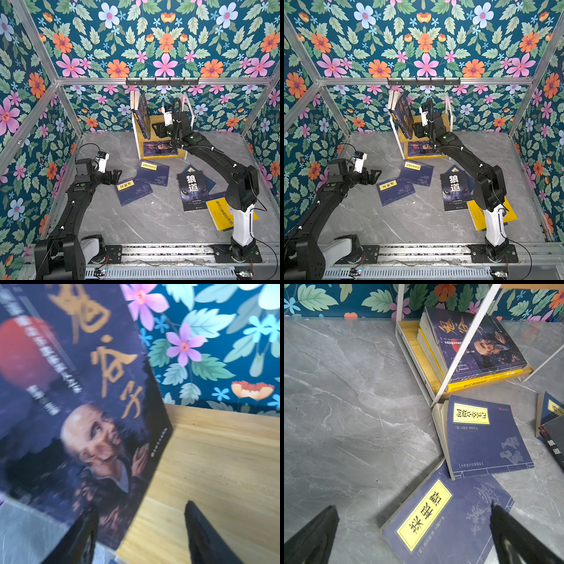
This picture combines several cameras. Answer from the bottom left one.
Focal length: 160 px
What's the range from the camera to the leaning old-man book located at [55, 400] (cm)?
10.5 centimetres

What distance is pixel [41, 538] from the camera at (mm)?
393 millimetres

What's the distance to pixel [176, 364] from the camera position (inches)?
12.9 inches

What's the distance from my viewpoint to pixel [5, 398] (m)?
0.086 metres

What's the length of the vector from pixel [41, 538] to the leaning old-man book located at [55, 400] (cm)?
44.1 centimetres

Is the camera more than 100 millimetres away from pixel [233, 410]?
yes

